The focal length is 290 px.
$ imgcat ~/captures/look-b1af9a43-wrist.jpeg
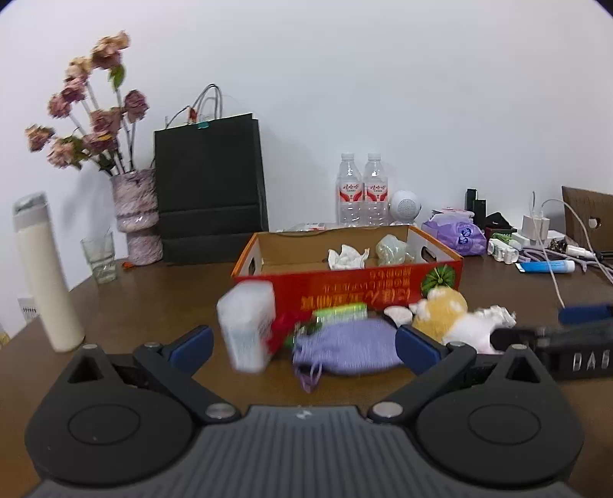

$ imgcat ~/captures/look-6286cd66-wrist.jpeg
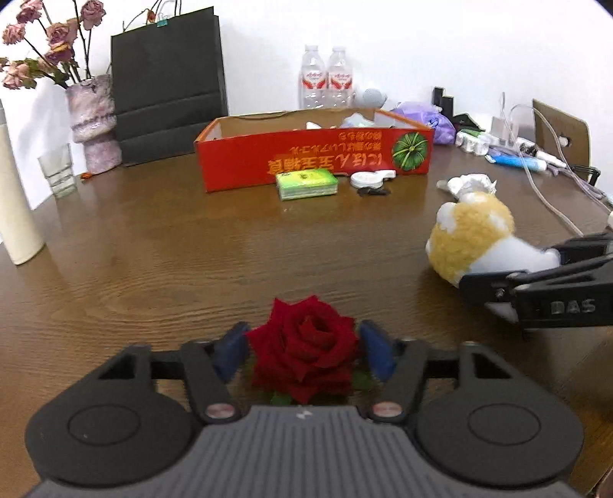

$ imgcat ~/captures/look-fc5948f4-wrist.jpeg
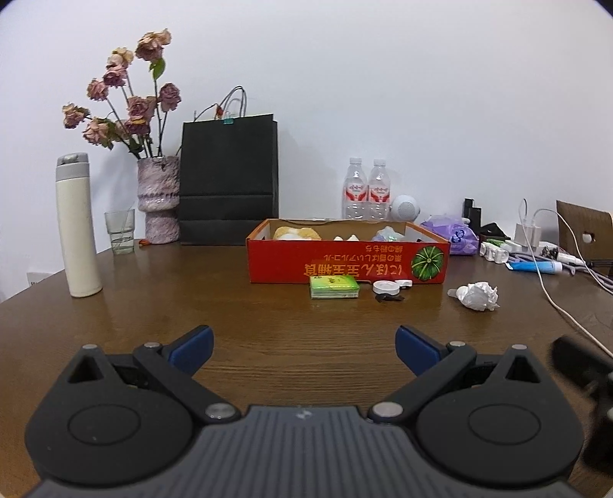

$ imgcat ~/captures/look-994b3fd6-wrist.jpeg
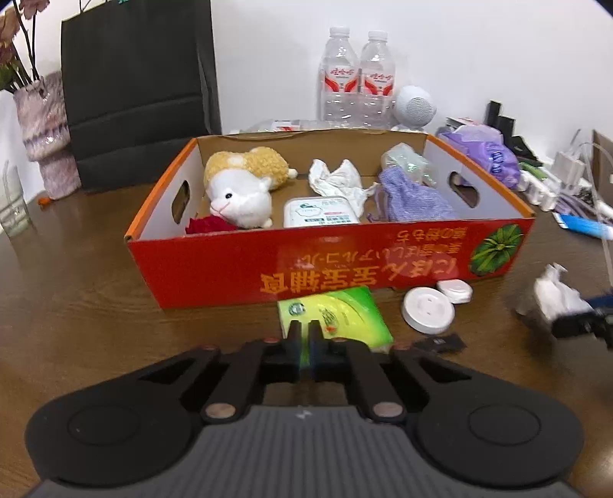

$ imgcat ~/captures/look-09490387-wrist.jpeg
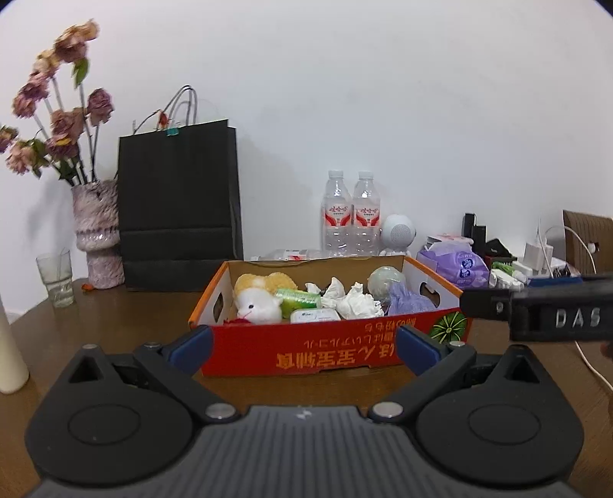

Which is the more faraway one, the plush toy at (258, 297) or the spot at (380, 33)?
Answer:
the spot at (380, 33)
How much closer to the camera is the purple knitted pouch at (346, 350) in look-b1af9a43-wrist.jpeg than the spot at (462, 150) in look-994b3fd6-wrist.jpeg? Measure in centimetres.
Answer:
8.7 cm
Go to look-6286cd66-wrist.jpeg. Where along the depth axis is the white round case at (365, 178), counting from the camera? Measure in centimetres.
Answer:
34.9 cm
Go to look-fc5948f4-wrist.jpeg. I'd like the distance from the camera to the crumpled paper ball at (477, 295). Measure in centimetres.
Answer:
32.5 cm
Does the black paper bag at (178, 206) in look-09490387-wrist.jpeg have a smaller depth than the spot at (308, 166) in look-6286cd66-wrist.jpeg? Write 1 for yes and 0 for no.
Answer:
0
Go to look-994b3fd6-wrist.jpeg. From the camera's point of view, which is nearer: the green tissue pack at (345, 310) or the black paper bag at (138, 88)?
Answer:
the green tissue pack
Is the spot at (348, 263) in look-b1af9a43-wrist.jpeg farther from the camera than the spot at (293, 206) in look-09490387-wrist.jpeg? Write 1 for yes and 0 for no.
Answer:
0
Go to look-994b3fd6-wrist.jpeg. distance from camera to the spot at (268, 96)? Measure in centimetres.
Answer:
45.0 cm
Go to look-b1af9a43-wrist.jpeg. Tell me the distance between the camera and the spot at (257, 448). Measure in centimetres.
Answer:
4.7 cm
